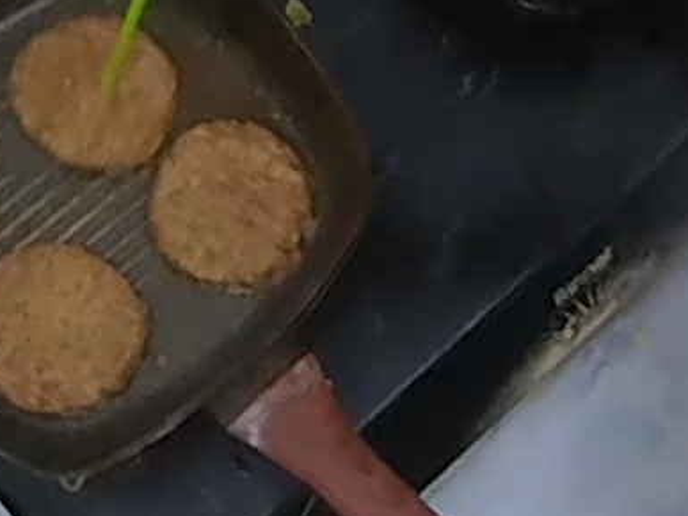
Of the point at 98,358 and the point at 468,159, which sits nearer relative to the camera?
the point at 98,358

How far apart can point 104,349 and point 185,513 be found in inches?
3.60

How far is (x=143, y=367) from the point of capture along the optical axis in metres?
0.54

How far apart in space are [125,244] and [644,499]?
1.081 ft

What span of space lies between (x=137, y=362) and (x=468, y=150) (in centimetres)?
20.7

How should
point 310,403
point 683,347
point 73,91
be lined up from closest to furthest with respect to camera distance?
point 310,403 < point 73,91 < point 683,347

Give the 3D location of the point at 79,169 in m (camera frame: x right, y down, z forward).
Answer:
(-0.127, -0.042, 0.573)

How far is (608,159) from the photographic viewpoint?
2.046 ft

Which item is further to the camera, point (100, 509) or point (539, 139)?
point (539, 139)

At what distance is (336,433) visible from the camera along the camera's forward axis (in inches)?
20.01

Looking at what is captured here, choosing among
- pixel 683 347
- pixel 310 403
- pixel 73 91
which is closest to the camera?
pixel 310 403

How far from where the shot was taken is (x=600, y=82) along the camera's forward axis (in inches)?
24.67

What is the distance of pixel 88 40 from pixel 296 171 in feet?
0.40

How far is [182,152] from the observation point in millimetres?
565

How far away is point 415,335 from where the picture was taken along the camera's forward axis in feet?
1.99

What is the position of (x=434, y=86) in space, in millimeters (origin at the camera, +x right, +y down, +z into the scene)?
(48, -90, 625)

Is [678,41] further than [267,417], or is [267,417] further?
[678,41]

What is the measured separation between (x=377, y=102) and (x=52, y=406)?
228 mm

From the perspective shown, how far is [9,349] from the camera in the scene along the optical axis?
1.760ft

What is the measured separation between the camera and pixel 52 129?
1.885 ft

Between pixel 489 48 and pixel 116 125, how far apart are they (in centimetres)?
20.0

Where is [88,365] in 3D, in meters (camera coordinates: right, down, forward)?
(-0.114, 0.048, 0.530)

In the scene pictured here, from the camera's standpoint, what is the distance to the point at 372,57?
0.62m
